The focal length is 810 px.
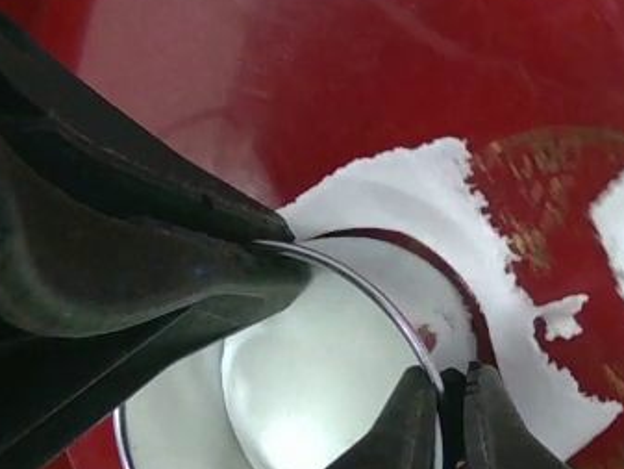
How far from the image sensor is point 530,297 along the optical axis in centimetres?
15.5

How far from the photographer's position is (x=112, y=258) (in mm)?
101

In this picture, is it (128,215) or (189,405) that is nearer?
(128,215)

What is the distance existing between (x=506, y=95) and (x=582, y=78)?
0.049 ft

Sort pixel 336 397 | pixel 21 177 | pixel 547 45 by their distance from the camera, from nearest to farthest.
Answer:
1. pixel 21 177
2. pixel 547 45
3. pixel 336 397

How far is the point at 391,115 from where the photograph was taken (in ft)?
0.539

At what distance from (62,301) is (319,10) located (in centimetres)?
10.6

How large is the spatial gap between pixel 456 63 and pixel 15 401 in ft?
0.316

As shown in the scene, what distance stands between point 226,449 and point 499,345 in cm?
6.6

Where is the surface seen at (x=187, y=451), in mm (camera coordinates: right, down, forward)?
(-26, 47, 180)

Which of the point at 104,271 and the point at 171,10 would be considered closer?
the point at 104,271

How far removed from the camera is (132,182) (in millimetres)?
119

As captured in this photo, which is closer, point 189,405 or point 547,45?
point 547,45

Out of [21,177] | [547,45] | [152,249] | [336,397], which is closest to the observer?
[21,177]

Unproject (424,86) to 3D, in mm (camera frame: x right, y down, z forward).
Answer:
(23, -29, 160)

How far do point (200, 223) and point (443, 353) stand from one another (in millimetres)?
53

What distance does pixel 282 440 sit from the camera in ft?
0.578

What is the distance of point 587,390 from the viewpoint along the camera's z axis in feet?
0.496

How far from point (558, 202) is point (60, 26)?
0.125m

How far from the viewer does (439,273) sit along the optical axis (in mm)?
163

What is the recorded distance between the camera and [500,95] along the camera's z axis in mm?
152

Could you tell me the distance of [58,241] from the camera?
0.087m

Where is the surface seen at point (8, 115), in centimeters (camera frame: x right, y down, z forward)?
(-3.3, -1.3, 9.9)
